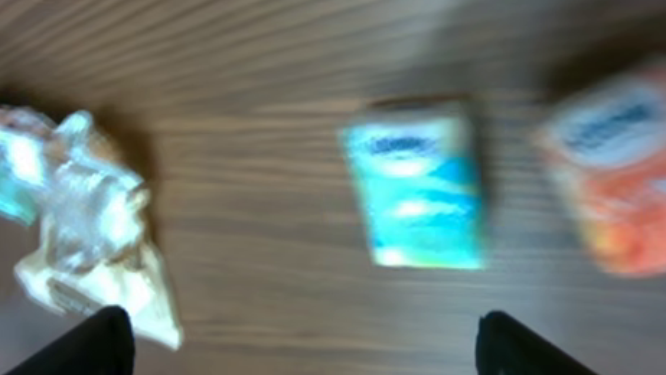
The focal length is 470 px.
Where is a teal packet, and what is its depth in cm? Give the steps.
Location: (408, 140)
Endpoints: (358, 194), (477, 180)
Span in the image = √((477 - 358)² + (194 - 180)²) = 120 px
Actual span ≈ 5.2 cm
Depth = focal length · actual span / span in the image = 470 · 5.2 / 120 = 20.4 cm
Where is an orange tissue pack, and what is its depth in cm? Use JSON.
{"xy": [655, 189], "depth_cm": 16.0}
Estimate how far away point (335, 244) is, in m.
0.28
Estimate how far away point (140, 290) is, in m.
0.36
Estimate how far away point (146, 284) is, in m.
0.35
